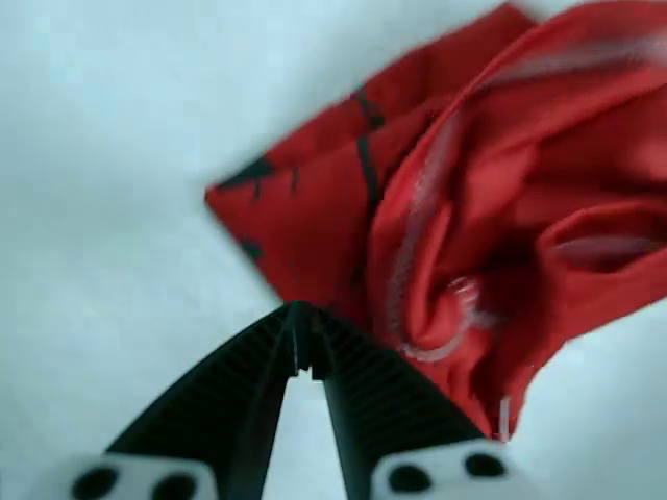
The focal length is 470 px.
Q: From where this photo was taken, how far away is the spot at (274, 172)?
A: About 172 millimeters
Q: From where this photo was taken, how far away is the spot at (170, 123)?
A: About 167 millimeters
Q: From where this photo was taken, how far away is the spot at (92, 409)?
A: About 219 millimeters
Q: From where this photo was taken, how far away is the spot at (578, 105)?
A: About 148 millimeters
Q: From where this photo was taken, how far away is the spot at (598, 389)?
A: About 202 millimeters
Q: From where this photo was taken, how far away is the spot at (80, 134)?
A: About 167 millimeters
